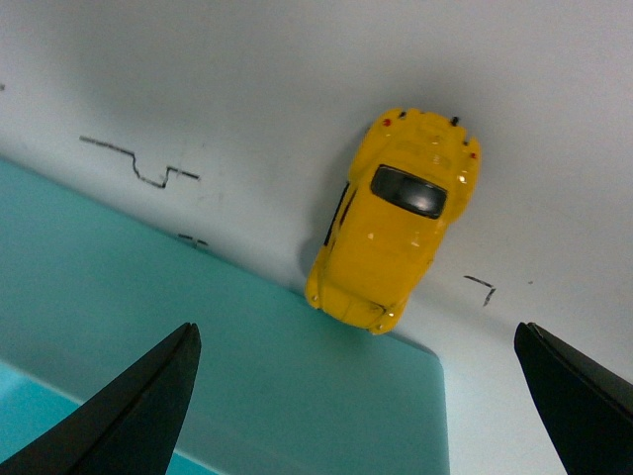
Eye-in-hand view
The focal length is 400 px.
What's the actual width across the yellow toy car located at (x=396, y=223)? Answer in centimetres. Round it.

about 4 centimetres

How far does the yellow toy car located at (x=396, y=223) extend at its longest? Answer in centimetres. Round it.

about 10 centimetres

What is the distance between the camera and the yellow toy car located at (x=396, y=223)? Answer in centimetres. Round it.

about 14 centimetres

